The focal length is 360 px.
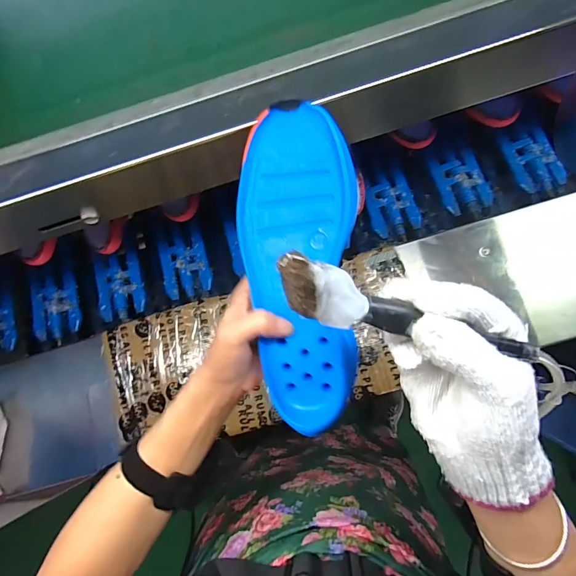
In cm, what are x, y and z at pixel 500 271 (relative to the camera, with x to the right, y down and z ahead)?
(36.9, -2.9, 63.0)

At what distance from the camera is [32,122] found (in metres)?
0.33

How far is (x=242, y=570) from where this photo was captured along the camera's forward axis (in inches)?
12.62

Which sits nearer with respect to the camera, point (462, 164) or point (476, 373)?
point (476, 373)

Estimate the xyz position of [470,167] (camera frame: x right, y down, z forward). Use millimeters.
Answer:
(351, -232, 699)

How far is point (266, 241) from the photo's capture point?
0.30 meters

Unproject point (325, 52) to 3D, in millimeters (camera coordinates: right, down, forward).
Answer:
(32, -201, 309)

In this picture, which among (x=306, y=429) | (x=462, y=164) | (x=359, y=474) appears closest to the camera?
(x=306, y=429)

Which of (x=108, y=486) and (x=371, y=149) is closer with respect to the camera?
(x=108, y=486)

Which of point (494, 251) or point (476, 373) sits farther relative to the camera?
point (494, 251)

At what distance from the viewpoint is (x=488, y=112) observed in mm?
608

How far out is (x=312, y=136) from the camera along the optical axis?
10.63 inches

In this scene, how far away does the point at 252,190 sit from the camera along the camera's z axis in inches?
11.72

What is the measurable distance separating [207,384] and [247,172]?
181 millimetres

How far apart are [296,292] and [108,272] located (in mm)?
649

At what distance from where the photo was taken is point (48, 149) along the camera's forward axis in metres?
0.31

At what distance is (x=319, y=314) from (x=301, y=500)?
0.982 feet

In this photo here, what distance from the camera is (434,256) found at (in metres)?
0.65

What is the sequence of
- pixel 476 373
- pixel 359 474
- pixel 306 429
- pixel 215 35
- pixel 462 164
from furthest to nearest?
pixel 462 164, pixel 359 474, pixel 215 35, pixel 306 429, pixel 476 373

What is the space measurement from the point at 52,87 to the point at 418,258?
0.56 metres

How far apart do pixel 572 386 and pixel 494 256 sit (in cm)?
25.9

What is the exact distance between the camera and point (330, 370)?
30.0 centimetres

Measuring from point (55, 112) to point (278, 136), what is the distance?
20.8 centimetres
